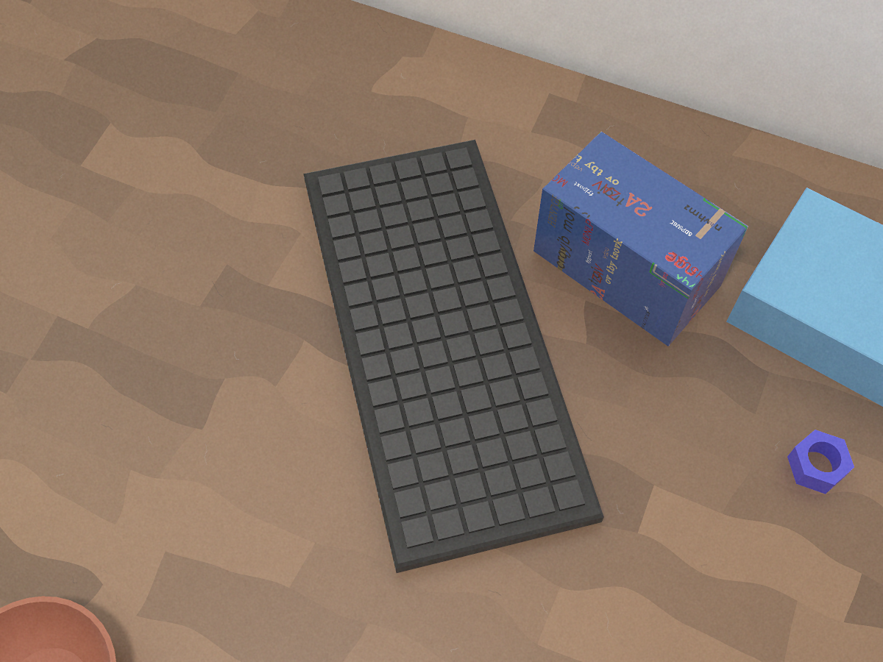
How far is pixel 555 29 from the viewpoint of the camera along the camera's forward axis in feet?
2.617

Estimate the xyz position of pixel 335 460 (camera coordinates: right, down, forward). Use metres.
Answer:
(-0.068, 0.083, 0.654)

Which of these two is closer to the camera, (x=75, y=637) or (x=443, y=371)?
(x=75, y=637)

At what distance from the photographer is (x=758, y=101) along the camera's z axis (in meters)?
0.774

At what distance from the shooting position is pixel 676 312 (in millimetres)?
657

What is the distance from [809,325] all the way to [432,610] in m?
0.297

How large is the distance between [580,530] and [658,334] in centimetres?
14.7

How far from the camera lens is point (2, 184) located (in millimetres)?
759

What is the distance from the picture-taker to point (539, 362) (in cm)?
67.2

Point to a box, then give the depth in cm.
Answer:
(636,237), 64.7 cm

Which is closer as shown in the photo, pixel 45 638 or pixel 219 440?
pixel 45 638

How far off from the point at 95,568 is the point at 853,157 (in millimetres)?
613

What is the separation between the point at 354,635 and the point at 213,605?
86 millimetres

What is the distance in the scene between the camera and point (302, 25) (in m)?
0.836

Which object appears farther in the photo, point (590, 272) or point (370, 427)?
point (590, 272)

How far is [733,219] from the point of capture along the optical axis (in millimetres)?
653

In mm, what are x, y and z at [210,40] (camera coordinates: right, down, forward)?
(-186, -234, 828)

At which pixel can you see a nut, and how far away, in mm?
(827, 449), 648 mm

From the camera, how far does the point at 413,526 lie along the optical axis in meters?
0.616
